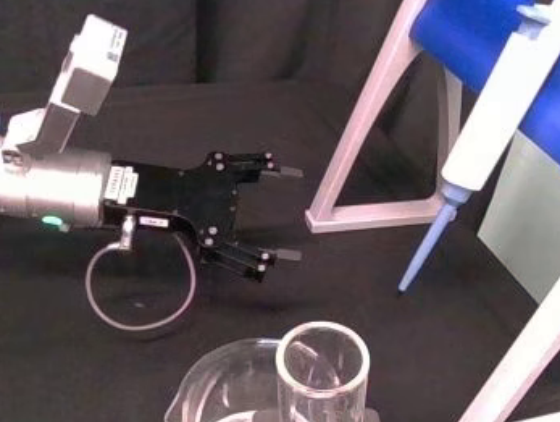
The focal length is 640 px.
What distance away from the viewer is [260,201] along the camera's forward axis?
0.679m

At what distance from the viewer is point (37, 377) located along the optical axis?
0.464 meters

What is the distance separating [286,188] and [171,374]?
283 millimetres

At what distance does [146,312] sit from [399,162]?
0.388m

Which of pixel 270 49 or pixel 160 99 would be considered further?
pixel 270 49

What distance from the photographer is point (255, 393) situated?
14.96 inches

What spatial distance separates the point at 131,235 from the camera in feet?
1.500

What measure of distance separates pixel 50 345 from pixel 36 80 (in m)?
0.458

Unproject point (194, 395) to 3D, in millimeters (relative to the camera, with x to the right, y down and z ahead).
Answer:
(-46, 100, 340)

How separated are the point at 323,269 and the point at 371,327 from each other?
8.0 cm

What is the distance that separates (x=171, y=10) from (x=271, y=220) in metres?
0.335

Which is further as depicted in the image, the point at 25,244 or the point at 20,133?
the point at 25,244

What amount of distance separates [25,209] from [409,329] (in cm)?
32.7

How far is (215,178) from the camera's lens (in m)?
0.489

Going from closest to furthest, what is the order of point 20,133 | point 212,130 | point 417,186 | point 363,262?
point 20,133
point 363,262
point 417,186
point 212,130

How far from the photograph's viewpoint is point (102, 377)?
47.1cm

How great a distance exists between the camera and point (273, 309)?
0.550 metres

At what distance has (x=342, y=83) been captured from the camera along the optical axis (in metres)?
0.943

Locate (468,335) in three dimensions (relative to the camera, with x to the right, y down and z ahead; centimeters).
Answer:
(16.3, 10.8, 55.0)

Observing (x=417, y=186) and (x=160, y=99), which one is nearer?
(x=417, y=186)

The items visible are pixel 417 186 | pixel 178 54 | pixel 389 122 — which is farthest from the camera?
pixel 389 122

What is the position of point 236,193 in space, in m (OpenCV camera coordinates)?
(-0.033, -0.013, 0.485)

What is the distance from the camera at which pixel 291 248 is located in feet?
2.038
